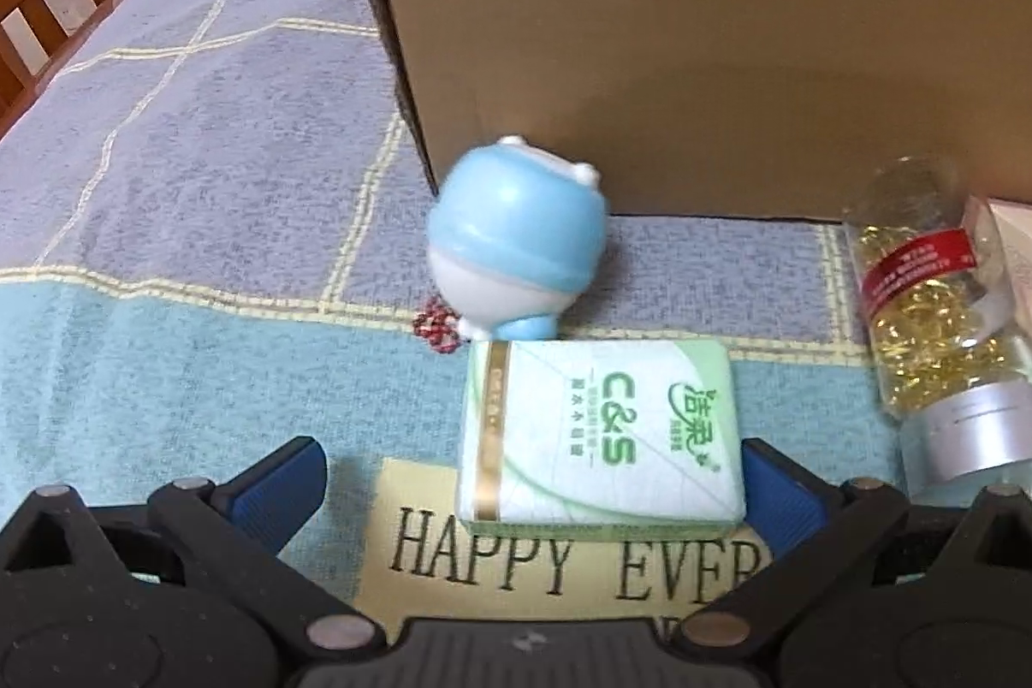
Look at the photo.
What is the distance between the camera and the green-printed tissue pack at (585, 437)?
13.7 cm.

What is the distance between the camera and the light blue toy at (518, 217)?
15.1 cm.

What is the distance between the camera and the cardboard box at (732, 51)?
13.6 cm.

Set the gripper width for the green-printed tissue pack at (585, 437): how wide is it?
6.2 cm.

